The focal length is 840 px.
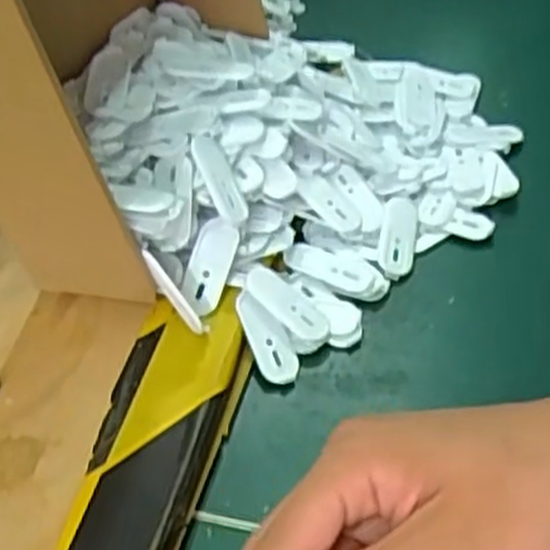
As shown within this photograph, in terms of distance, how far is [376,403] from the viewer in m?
0.39

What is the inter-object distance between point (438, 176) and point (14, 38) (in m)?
0.25

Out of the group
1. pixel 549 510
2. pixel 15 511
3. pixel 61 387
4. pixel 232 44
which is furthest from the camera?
pixel 232 44

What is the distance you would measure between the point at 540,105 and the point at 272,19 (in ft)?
0.67

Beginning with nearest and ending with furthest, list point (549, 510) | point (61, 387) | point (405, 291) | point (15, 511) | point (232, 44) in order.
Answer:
1. point (549, 510)
2. point (15, 511)
3. point (61, 387)
4. point (405, 291)
5. point (232, 44)

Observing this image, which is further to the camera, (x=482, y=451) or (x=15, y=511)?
(x=15, y=511)

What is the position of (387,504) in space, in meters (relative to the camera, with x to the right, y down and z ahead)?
(0.036, 0.072, 0.271)

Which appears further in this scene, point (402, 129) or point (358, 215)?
point (402, 129)

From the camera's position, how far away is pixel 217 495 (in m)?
0.36

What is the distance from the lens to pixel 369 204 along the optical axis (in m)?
0.46

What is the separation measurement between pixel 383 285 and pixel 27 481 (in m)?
0.19

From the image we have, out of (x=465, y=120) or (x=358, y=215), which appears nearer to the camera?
(x=358, y=215)

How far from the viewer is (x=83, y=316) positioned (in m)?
0.41

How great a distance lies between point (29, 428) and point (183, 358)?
71 mm

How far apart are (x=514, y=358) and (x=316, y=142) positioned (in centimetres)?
15.6

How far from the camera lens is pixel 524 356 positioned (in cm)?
40.0

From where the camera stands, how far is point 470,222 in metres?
0.45

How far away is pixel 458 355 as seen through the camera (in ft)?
1.32

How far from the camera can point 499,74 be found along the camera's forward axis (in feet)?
1.79

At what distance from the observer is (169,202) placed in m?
0.37

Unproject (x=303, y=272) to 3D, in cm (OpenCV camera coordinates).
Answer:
(1.5, -0.2, 43.1)

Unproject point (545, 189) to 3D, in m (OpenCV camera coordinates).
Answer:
(0.155, -0.049, 0.470)

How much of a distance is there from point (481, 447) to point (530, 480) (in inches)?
0.71
